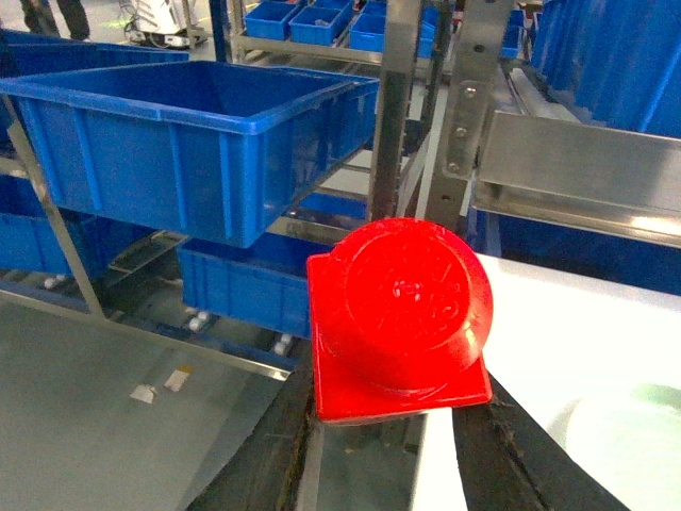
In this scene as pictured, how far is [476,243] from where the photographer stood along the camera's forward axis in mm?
718

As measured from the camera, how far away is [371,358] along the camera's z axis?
0.218ft

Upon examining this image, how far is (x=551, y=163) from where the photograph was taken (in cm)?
40.9

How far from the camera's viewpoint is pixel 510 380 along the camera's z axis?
1.241ft

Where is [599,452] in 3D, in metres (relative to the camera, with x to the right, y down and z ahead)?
(0.195, 0.148, 0.324)

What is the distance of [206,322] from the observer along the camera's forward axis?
1060mm

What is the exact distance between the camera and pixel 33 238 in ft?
3.582

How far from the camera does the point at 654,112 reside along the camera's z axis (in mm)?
373

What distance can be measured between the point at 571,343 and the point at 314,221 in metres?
0.410

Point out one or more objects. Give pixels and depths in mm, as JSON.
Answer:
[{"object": "pale green plate", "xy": [627, 437], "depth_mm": 335}, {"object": "red block", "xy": [400, 315], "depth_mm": 66}]

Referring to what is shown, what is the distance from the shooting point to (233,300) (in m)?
1.039

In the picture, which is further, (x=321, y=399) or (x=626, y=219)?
(x=626, y=219)

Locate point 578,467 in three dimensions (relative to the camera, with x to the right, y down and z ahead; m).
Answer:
(0.036, 0.032, 0.065)

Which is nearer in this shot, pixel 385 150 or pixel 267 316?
pixel 385 150

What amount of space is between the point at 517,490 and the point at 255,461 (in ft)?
0.135

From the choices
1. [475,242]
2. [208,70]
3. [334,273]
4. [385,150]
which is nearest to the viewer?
[334,273]

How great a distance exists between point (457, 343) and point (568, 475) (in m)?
0.025

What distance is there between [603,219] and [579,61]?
275 mm
